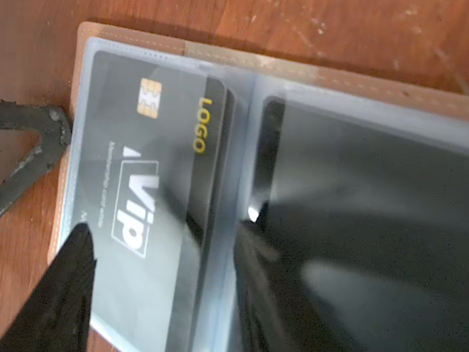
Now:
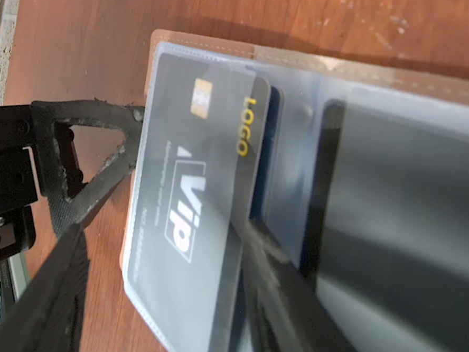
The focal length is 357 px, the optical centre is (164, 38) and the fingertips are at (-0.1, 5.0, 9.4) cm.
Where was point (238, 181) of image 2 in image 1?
[195, 178]
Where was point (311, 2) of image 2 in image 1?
out of view
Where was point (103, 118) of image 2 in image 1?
[13, 120]
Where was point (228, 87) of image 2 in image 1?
[180, 87]
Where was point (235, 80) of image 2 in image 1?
[187, 81]
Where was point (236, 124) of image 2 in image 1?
[191, 123]
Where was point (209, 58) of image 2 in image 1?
[153, 57]
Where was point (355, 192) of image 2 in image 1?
[292, 177]
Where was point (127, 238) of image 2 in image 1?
[56, 238]
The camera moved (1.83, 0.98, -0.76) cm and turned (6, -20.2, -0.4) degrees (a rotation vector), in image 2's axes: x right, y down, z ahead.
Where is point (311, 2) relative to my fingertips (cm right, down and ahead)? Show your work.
Same point in image 1: out of view, so can't triangulate
Depth ≈ 10.8 cm
Right of the camera = (x − centre x) × depth / focal length = (311 − 164) × 10.8 / 357 = 4.4 cm
Down from the camera = (y − centre y) × depth / focal length = (2 − 38) × 10.8 / 357 = -1.1 cm
Offset = (right, down, depth) − fingertips = (4.4, -1.1, 10.8) − (-0.1, 5.0, 9.4) = (4.5, -6.1, 1.4) cm
Is that point where the fingertips would close? no
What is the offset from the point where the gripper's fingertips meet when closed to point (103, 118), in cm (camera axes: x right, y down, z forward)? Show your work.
Same point in image 1: (13, 120)
Lens distortion: small
Corrected for the turn = (13, 120) rotated by (-6, 20.2, 0.4) degrees = (144, 152)
Shift in x = 144 − 103 = 41 px
Pixels from centre = 144 − 164 = -20 px
Depth = (focal length × move right − pixels from centre × move ahead) / shift = (357 × 1.83 − (-20) × (-0.76)) / 41 = (653.31 − 15.2) / 41 = 638.11 / 41 = 15.6 cm
Right of the camera ≈ -2.7 cm
Down from the camera ≈ 3.3 cm
Offset = (right, down, depth) − fingertips = (-2.7, 3.3, 15.6) − (-0.1, 5.0, 9.4) = (-2.6, -1.7, 6.2) cm
Is that point where the fingertips would close? no
